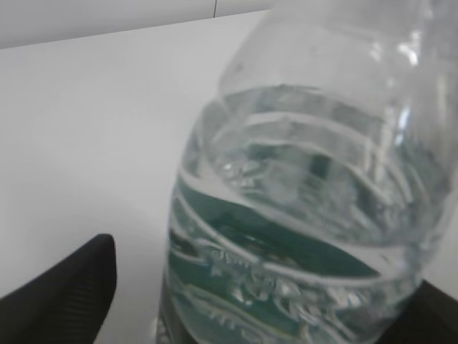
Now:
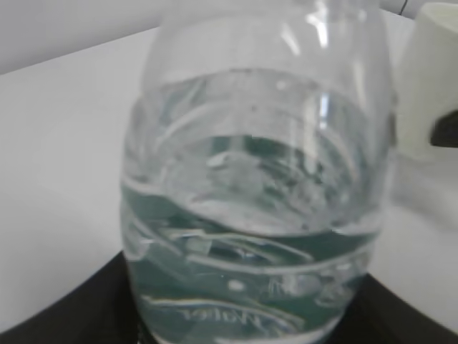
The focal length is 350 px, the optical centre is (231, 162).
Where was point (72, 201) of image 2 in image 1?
[83, 173]
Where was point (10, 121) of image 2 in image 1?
[23, 87]
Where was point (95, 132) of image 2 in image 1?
[113, 110]
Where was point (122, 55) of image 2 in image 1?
[146, 45]
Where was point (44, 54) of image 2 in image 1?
[65, 34]
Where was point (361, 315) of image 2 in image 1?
on the gripper
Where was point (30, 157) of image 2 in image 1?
[40, 124]
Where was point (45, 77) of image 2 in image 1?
[65, 53]
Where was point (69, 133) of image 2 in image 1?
[85, 107]
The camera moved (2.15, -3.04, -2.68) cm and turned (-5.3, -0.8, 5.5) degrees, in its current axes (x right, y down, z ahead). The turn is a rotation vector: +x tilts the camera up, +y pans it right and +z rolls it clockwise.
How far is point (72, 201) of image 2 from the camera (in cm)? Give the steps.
In image 1: (83, 173)
Lens distortion: small
With the camera's turn undone = (83, 173) rotated by (5.3, 0.8, -5.5) degrees = (89, 155)
Shift in y = 155 − 201 = -46 px
Pixels from centre = 155 − 162 = -7 px
Depth = (focal length × move down − pixels from centre × move ahead) ÷ shift = (350 × (-3.04) − (-7) × (-2.68)) ÷ (-46) = (-1064 − 18.76) ÷ (-46) = -1082.76 ÷ (-46) = 23.5 cm
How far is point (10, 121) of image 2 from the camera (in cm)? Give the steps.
In image 1: (23, 87)
Lens distortion: small
With the camera's turn undone = (23, 87) rotated by (5.3, 0.8, -5.5) degrees = (17, 74)
Shift in y = 74 − 121 = -47 px
Pixels from centre = 74 − 162 = -88 px
Depth = (focal length × move down − pixels from centre × move ahead) ÷ shift = (350 × (-3.04) − (-88) × (-2.68)) ÷ (-47) = (-1064 − 235.84) ÷ (-47) = -1299.84 ÷ (-47) = 27.7 cm
